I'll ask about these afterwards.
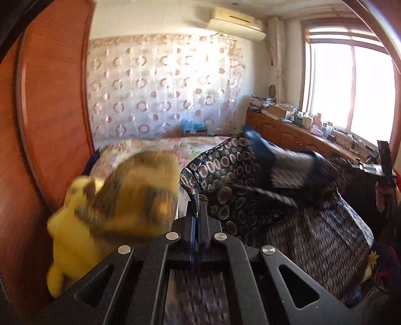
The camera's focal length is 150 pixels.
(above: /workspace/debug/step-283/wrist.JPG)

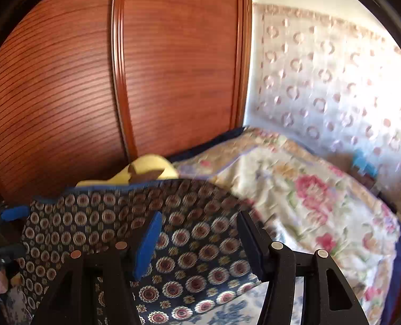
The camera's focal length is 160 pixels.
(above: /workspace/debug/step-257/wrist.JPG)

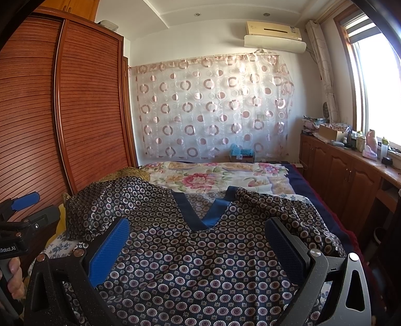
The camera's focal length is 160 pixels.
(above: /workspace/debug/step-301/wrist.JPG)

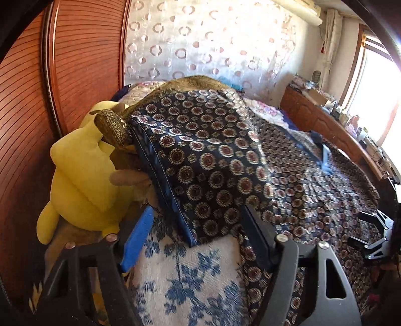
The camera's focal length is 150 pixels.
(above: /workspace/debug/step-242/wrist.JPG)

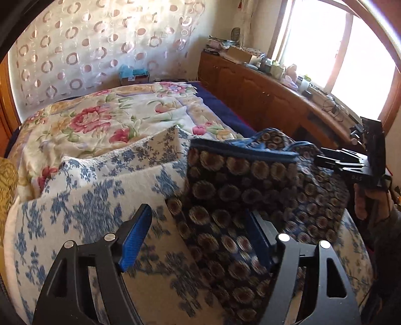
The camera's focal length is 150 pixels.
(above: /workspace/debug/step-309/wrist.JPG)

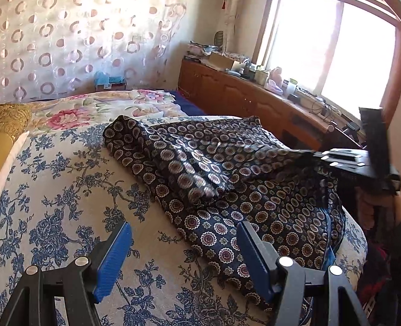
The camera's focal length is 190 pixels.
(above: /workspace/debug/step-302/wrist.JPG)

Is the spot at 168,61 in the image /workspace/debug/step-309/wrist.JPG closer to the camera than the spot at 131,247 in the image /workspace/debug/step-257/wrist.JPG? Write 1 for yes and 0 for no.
0

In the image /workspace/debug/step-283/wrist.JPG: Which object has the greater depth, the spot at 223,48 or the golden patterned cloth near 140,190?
the spot at 223,48

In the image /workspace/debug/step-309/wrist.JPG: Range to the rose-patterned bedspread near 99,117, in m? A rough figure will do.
0.7m

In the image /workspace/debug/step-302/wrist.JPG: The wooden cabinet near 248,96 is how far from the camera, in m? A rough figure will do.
1.5m

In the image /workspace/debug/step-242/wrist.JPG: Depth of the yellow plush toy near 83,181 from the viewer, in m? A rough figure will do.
0.2m

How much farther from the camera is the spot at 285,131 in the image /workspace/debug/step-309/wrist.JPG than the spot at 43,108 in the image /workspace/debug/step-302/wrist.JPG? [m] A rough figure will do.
0.3m

